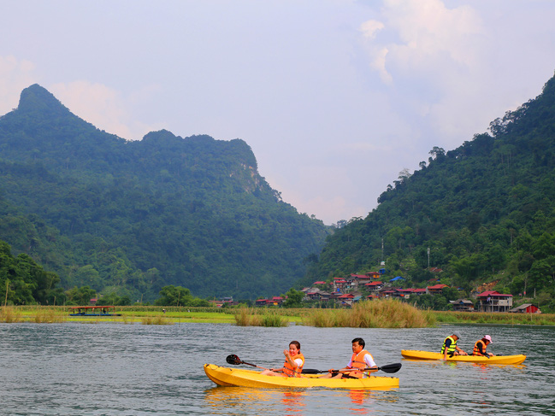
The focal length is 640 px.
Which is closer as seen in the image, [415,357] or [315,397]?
[315,397]

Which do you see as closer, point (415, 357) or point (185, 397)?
point (185, 397)

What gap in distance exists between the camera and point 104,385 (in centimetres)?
2242

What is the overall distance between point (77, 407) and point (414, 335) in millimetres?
37337

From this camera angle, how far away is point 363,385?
21.9m

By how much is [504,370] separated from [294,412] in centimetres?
1483

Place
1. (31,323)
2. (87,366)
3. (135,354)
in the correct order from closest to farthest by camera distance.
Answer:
(87,366), (135,354), (31,323)

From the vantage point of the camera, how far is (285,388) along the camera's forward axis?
21575 mm

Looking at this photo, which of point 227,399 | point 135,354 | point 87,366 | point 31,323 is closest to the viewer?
point 227,399

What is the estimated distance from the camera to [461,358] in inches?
1250

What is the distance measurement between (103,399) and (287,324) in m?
44.2

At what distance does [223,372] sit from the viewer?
2129 cm

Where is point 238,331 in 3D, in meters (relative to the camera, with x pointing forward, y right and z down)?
(55.87, -3.42, 10.73)

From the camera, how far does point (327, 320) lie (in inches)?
2313

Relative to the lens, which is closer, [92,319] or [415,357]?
[415,357]

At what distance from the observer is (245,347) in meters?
38.2

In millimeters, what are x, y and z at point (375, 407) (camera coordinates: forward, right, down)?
(19252, 2960, 6026)

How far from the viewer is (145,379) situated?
79.3 ft

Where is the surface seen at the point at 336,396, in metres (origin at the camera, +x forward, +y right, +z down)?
(21.05, 1.94, 6.22)

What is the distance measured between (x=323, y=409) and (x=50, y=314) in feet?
162

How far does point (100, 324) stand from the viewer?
211 feet

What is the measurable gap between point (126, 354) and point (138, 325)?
32241 millimetres

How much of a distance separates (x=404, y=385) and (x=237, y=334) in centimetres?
2841
